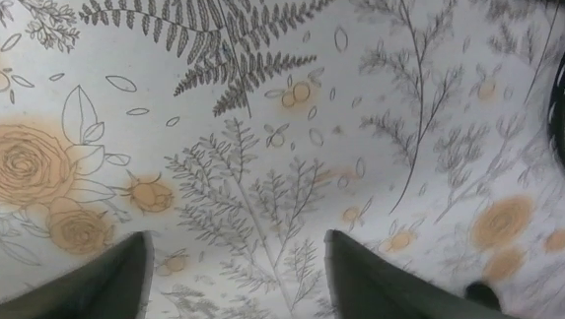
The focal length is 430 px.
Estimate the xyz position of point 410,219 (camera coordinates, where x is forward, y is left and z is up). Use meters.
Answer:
(0.247, -0.072, -0.034)

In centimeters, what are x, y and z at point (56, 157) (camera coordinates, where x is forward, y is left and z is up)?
(17.4, 9.7, 0.1)

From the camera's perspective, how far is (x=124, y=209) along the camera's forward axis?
19.5cm

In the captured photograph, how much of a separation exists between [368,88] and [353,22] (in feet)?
0.10

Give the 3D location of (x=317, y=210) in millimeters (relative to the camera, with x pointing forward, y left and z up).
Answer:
(226, -17, -27)

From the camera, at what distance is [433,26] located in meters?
0.19

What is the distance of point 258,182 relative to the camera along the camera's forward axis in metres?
0.21

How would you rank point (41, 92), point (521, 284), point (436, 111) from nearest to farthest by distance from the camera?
point (41, 92) → point (436, 111) → point (521, 284)

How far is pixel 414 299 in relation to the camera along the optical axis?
8.5cm

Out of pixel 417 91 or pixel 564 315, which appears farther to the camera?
pixel 564 315

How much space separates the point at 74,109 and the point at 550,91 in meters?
0.23

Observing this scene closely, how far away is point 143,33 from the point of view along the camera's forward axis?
0.16 metres

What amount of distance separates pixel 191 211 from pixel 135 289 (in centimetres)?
8.4

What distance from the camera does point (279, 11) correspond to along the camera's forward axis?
0.17 metres

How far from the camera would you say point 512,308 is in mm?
320

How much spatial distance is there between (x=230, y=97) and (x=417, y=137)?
98mm

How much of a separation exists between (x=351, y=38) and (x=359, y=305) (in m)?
0.12

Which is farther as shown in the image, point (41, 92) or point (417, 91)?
point (417, 91)

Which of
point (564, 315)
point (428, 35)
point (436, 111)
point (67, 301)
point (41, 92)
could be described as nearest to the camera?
point (67, 301)

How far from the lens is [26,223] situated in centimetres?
18.4

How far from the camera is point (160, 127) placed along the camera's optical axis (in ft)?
0.59

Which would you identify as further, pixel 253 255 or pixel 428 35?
pixel 253 255

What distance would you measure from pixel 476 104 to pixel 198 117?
13.6cm
